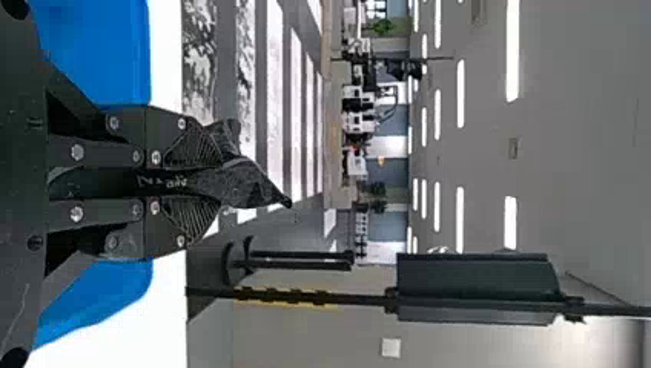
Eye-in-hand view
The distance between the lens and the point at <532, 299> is 1.44 meters.
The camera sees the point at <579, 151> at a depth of 2.60 meters.
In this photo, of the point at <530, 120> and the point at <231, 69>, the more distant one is the point at <530, 120>.
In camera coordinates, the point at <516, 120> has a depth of 3.71 meters.
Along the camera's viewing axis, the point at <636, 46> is 2.06 meters out.
